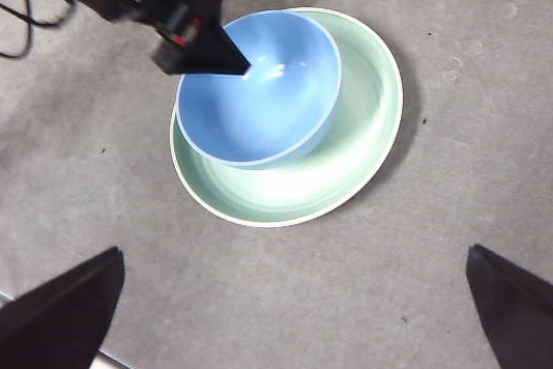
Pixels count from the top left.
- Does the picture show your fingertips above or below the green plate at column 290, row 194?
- Below.
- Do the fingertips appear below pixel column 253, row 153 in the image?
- Yes.
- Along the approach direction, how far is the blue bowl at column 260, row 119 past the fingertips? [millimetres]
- 285 millimetres.
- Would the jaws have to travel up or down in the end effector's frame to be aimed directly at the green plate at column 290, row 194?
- Down.
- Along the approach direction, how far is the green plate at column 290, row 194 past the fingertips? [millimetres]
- 229 millimetres.
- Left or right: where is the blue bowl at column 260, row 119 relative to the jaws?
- Left.
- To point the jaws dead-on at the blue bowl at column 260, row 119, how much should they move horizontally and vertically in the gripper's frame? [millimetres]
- 31 millimetres left; 51 millimetres down.
